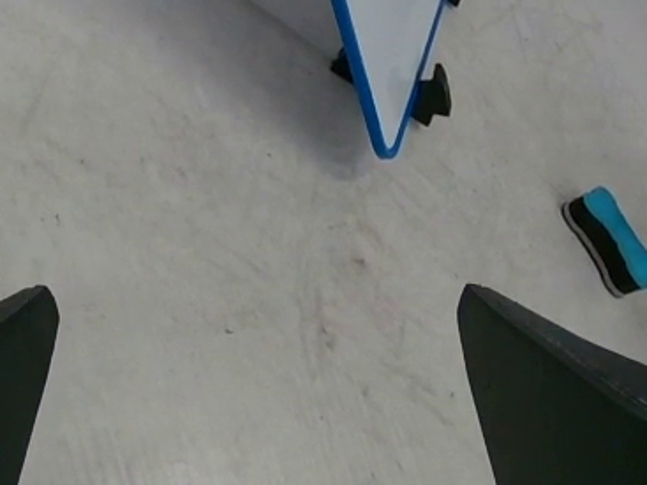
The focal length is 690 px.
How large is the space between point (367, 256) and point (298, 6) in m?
0.16

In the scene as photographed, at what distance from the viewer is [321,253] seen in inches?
13.21

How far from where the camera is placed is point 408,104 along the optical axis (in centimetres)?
38.5

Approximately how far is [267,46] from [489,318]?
27.7 centimetres

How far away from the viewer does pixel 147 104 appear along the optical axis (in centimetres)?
31.2

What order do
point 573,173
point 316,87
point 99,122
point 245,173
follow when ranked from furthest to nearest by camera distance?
point 573,173
point 316,87
point 245,173
point 99,122

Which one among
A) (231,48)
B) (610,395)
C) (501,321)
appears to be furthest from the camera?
(231,48)

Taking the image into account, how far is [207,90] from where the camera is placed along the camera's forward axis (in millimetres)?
337

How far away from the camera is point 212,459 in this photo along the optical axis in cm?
25.9

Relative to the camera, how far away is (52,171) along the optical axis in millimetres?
269

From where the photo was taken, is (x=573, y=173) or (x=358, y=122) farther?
(x=573, y=173)

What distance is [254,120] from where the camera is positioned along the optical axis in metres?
0.35

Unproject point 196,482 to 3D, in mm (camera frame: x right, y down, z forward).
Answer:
(-47, 88, 252)

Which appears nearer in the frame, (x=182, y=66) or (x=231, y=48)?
(x=182, y=66)

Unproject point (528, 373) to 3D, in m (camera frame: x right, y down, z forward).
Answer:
(0.033, 0.021, 0.117)

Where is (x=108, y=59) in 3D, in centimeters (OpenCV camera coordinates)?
(-9.9, -8.5, 31.0)

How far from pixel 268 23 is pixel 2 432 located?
0.31 meters

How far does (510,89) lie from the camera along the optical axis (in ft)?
1.69

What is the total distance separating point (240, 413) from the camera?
274mm

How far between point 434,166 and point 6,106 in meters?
0.24

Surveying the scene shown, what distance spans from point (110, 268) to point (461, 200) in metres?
0.23

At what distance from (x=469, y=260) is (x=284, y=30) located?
0.549 feet

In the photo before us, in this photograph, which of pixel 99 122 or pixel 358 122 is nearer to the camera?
pixel 99 122
